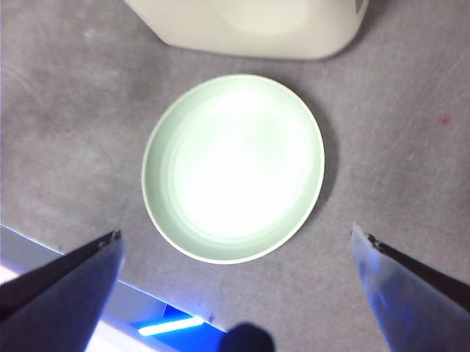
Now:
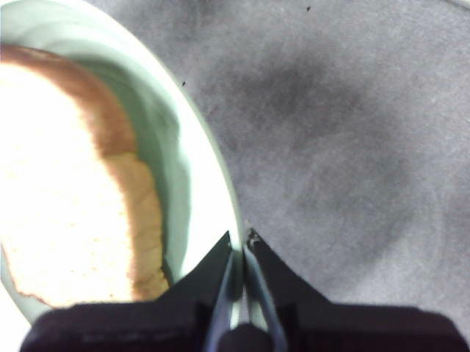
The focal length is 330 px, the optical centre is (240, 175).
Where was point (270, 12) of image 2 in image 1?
[108, 75]
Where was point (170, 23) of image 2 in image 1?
[50, 97]
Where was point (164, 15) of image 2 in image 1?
[45, 94]
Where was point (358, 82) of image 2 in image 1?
[160, 98]
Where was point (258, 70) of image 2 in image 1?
[109, 108]
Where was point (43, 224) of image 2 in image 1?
out of view
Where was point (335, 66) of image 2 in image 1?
[148, 94]
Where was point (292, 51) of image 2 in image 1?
[125, 93]
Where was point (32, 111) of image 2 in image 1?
out of view
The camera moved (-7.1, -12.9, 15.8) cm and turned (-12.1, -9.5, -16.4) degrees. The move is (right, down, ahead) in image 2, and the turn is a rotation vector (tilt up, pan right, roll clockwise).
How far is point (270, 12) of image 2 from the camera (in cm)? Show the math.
Match in image 1: (108, 75)
Lens distortion: small
With the camera's turn undone = (108, 75) rotated by (12.1, 9.5, 16.4) degrees = (203, -29)
Shift in x = 203 - 270 = -67 px
Pixels from centre = 203 - 240 = -37 px
Depth = (focal length × move right - pixels from centre × move ahead) / shift = (330 × (-7.1) - (-37) × 15.8) / (-67) = (-2343 - (-584.6)) / (-67) = -1758.4 / (-67) = 26.2 cm
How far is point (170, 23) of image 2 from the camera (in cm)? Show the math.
Match in image 1: (50, 97)
Lens distortion: small
With the camera's turn undone = (50, 97) rotated by (12.1, 9.5, 16.4) degrees = (142, -17)
Shift in y = -17 - 23 = -40 px
Pixels from centre = -17 - 175 = -192 px
Depth = (focal length × move down - pixels from centre × move ahead) / shift = (330 × (-12.9) - (-192) × 15.8) / (-40) = (-4257 - (-3033.6)) / (-40) = -1223.4 / (-40) = 30.6 cm
